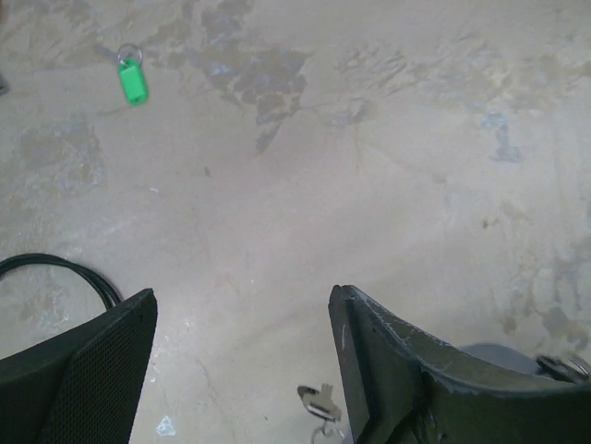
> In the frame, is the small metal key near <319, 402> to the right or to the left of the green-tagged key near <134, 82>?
right
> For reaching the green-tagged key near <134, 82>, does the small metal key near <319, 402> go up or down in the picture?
up
